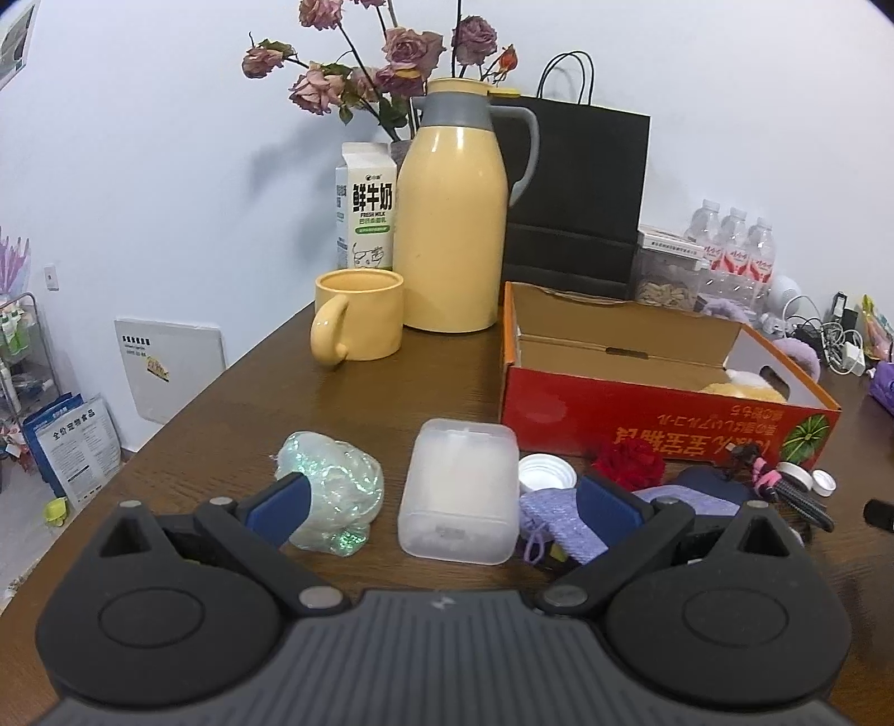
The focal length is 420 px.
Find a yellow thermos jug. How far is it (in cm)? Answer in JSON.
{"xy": [454, 195], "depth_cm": 43.9}
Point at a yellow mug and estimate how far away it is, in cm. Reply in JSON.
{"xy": [358, 324], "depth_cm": 41.1}
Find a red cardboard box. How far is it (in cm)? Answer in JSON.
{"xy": [563, 376], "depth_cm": 27.4}
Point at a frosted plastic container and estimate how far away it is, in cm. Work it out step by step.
Location: (461, 492)
Edge pixels: (405, 485), (518, 497)
Apparent size = √((518 - 405)² + (497 - 485)²) = 114 px
Real size ≈ 6.2 cm
Depth = focal length · real size / apparent size = 420 · 6.2 / 114 = 22.8 cm
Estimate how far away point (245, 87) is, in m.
0.625
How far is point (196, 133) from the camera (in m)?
0.676
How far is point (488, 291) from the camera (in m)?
0.510
